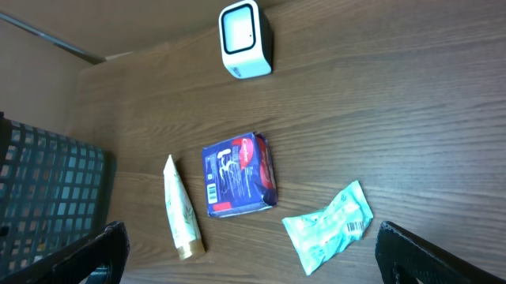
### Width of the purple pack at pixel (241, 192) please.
12.5 centimeters

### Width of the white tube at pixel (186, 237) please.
4.8 centimeters

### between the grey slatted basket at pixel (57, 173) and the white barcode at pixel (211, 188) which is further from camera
the grey slatted basket

